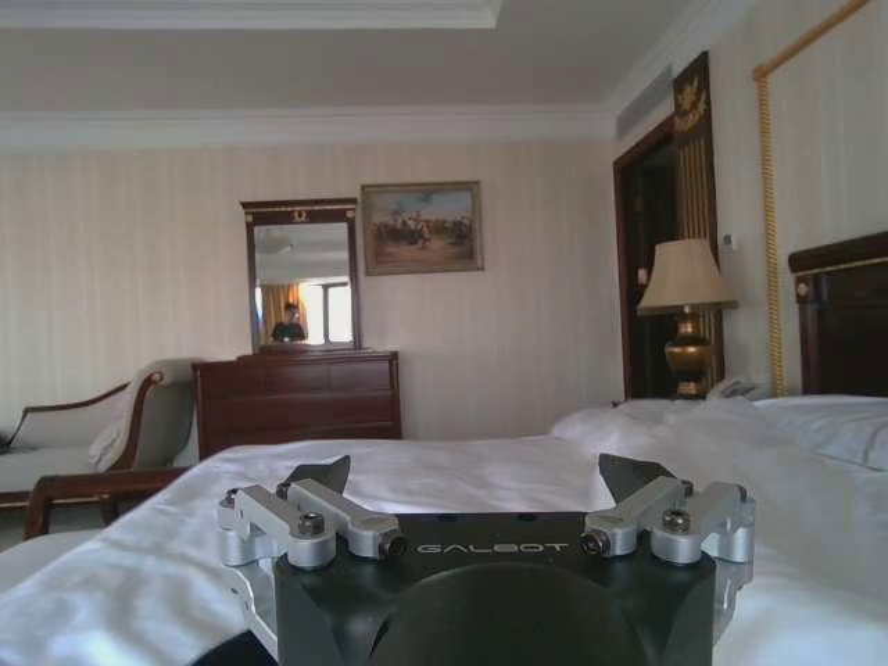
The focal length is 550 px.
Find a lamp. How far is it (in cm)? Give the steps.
Location: (686, 285)
Endpoints: (668, 363), (705, 240)
Size in pixels = √((705 - 668)² + (363 - 240)²) = 128 px
True size ≈ 58.5 cm
Distance = focal length × true size / size in pixels = 550 × 58.5 / 128 = 251.4 cm
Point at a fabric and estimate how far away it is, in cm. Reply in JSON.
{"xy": [143, 582], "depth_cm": 74.7}
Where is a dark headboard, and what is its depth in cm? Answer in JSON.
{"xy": [840, 276], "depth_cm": 186.8}
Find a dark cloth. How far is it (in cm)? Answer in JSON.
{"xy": [285, 332], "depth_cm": 357.9}
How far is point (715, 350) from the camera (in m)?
2.661
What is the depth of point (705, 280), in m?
2.403
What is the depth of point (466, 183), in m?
3.728
